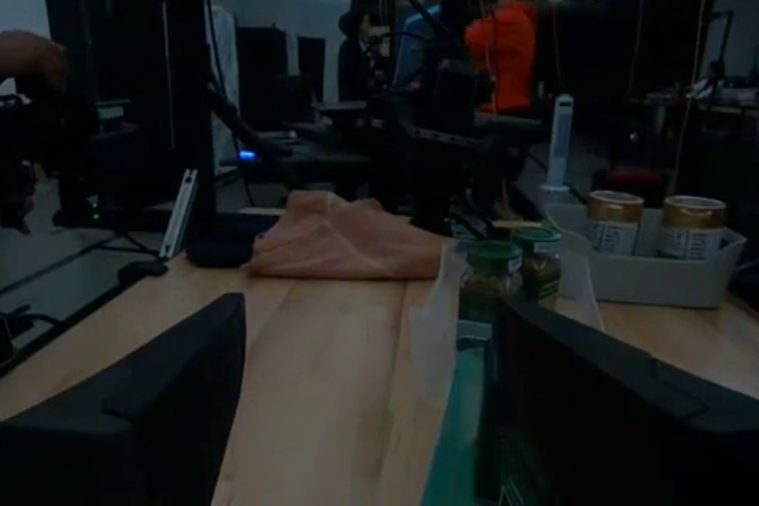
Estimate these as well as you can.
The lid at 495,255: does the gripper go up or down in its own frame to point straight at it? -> down
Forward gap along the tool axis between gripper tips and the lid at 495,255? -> about 27.9 cm
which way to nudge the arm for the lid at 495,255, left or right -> right
